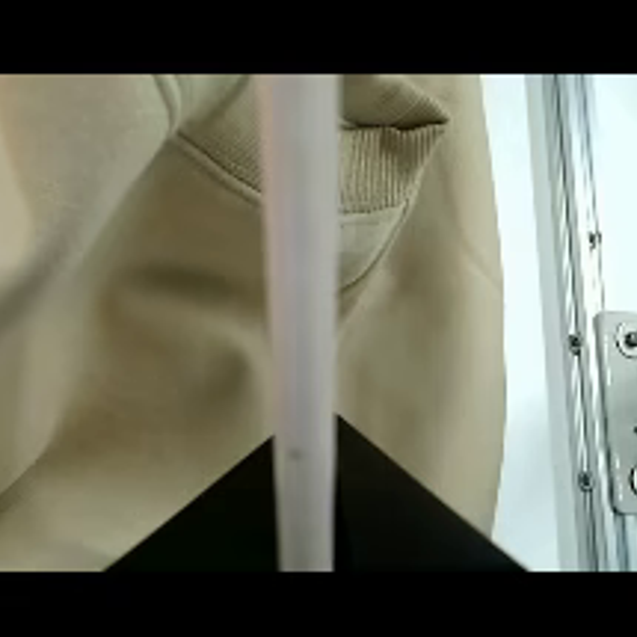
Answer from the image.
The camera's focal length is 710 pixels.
[INFO] the spot at pixel (525, 108) vs the spot at pixel (371, 265) farther: The spot at pixel (525, 108)
[INFO] viewer distance to the spot at pixel (617, 525): 34.2 centimeters
[INFO] Euclidean the spot at pixel (617, 525)–the spot at pixel (511, 522): 5.5 centimeters
[INFO] the spot at pixel (525, 108) → the spot at pixel (525, 439) length: 18.1 centimeters
[INFO] distance camera to the spot at pixel (511, 522): 33.0 centimeters
[INFO] the spot at pixel (371, 265) to the spot at pixel (490, 179) straight line: 9.4 centimeters
[INFO] the spot at pixel (383, 297) depth (from camera): 31.0 centimeters
